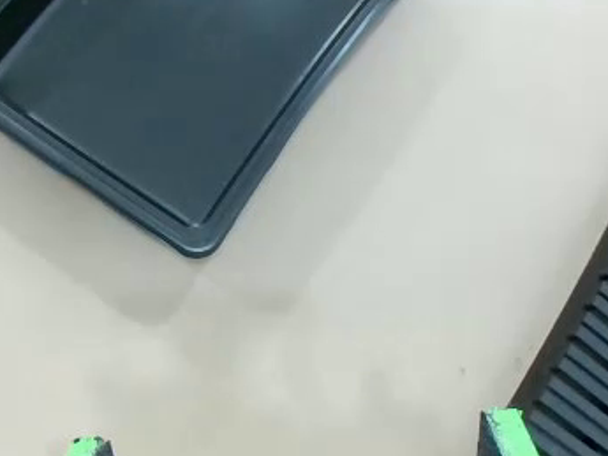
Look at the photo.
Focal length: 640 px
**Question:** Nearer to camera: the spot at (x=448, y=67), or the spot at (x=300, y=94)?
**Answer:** Closer: the spot at (x=300, y=94)

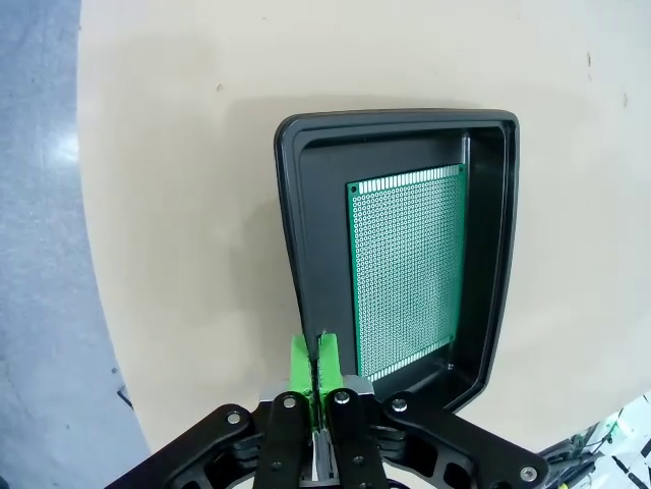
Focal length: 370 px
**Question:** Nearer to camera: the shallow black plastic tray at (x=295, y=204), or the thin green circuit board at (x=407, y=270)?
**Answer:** Closer: the shallow black plastic tray

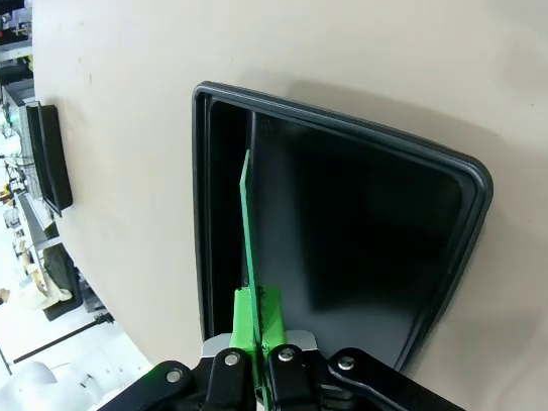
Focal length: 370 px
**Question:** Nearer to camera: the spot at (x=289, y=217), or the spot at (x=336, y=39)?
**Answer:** Closer: the spot at (x=336, y=39)

